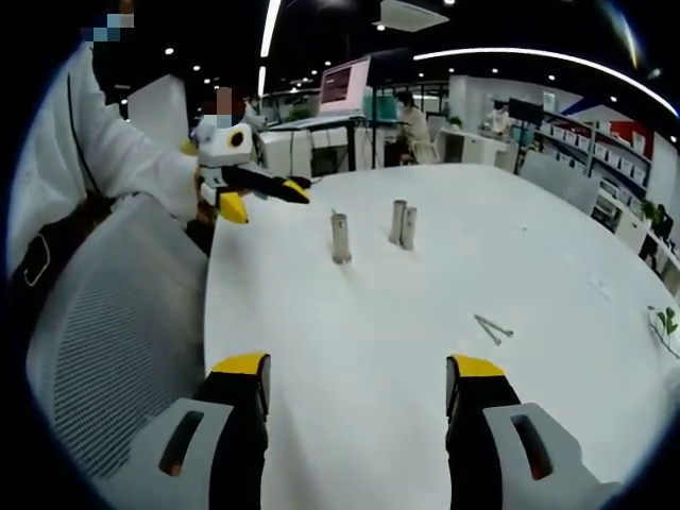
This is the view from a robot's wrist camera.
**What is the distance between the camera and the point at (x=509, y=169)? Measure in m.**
approximately 2.916 m

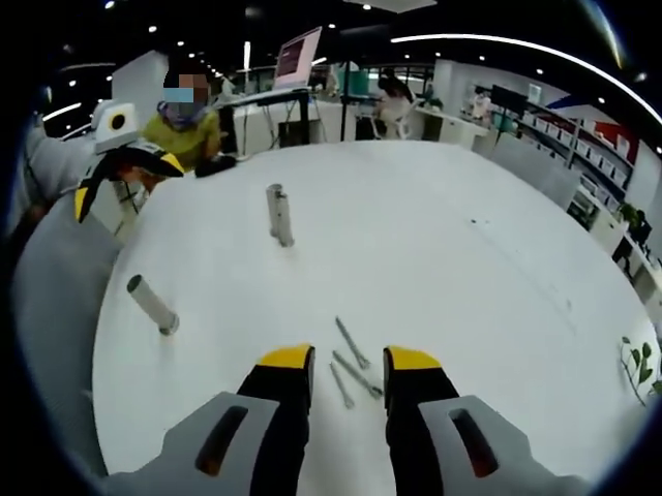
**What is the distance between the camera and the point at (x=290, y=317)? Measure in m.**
approximately 0.183 m

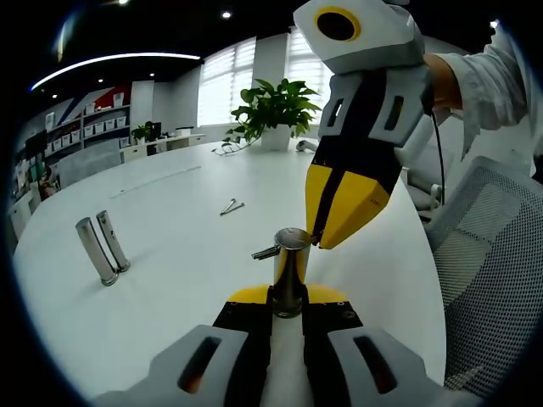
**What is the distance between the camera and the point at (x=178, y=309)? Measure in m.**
approximately 0.101 m

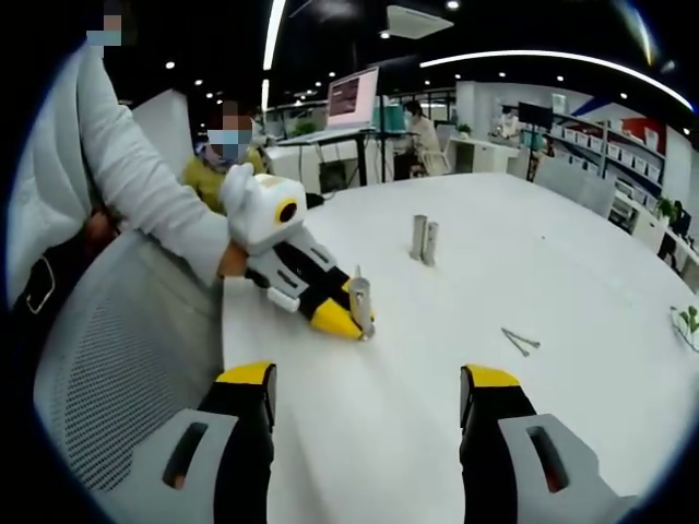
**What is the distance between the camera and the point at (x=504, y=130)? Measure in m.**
approximately 3.228 m

